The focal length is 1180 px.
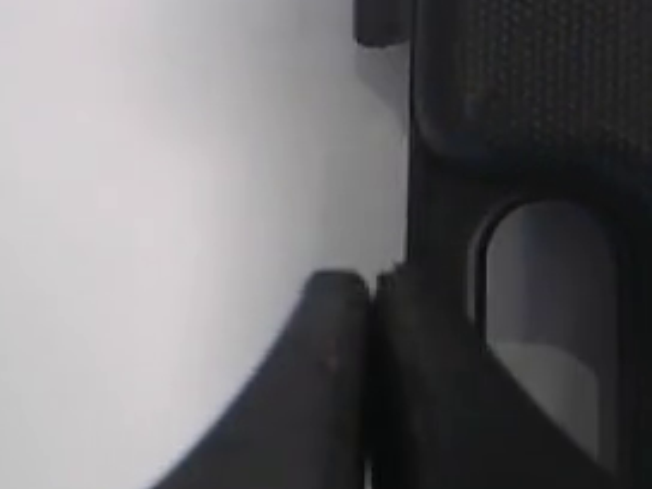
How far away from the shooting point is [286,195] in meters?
0.257

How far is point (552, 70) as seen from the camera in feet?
0.640

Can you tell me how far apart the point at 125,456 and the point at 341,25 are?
0.103m

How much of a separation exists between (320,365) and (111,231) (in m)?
0.171

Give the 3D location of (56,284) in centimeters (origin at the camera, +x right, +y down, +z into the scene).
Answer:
(-5.9, 0.8, 26.2)

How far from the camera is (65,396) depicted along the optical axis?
262mm

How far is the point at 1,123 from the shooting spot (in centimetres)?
26.5

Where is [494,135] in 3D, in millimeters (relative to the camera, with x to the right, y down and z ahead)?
(29, -18, 198)

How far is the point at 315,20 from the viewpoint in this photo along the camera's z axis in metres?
0.256

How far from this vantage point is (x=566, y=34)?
0.195 m

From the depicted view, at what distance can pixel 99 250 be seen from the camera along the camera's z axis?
26.1 centimetres

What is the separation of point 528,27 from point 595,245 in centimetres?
6.6

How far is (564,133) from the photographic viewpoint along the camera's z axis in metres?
0.195

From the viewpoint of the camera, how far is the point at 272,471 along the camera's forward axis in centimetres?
8.1

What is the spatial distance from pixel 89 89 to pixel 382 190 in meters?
0.069

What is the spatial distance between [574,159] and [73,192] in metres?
0.118

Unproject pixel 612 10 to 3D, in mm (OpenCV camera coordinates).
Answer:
(48, -39, 194)

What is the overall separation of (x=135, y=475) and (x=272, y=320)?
0.043m
